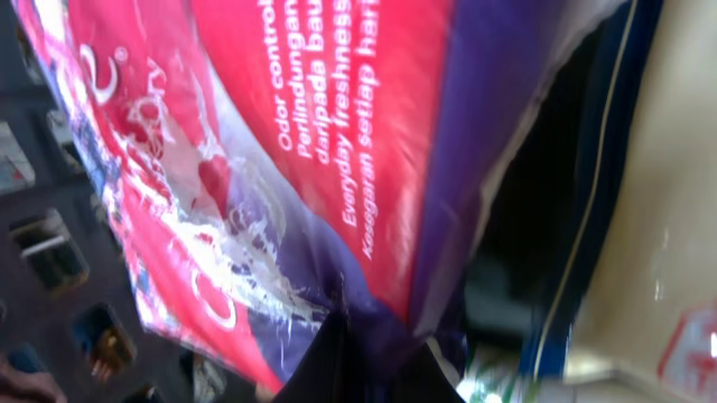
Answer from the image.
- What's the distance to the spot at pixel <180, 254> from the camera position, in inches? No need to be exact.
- It's roughly 4 in from the lens.
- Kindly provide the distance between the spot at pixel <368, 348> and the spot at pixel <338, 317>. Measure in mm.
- It's about 11 mm.
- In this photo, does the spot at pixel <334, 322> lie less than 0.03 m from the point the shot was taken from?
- no
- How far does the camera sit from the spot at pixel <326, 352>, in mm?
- Looks like 71 mm.
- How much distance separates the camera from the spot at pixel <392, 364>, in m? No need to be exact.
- I'd estimate 0.07 m.
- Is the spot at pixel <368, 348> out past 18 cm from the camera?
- no
